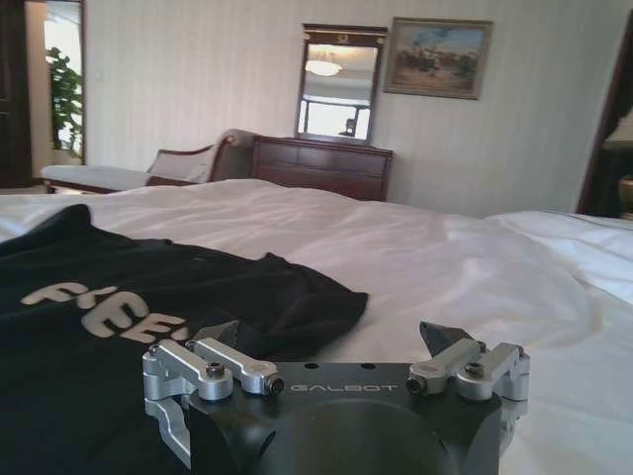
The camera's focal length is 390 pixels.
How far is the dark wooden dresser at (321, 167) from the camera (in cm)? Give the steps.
Actual size ≈ 112.5 cm
Opposite edges: (254, 160), (388, 175)
Size in pixels = √((388 − 254)² + (175 − 160)²) = 135 px
Distance from the camera = focal length × actual size ÷ size in pixels = 390 × 112.5 ÷ 135 = 325.0 cm
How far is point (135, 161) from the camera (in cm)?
410.0
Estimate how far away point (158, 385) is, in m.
0.17
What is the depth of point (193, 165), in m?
3.80
